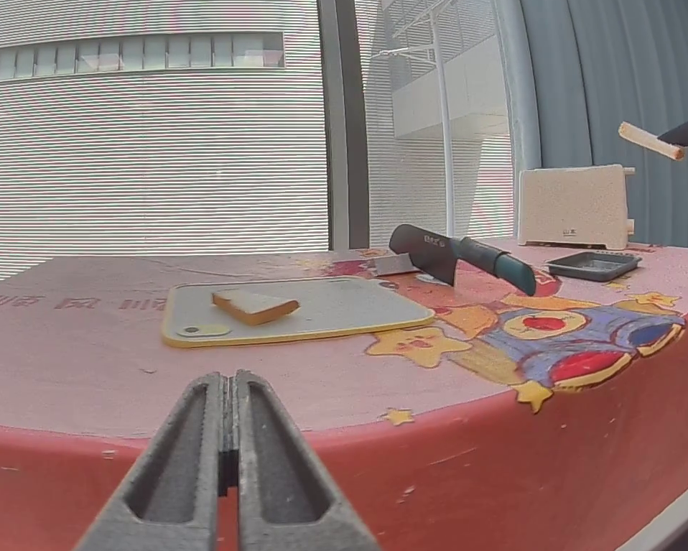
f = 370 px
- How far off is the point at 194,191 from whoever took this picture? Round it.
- roughly 110 cm
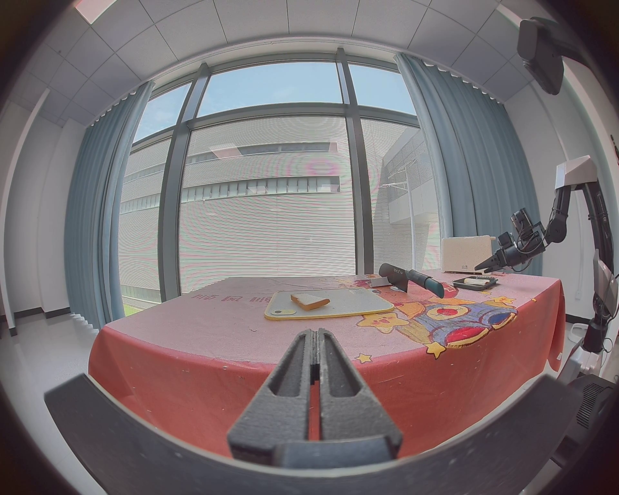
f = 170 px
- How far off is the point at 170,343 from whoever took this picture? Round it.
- roughly 16 cm
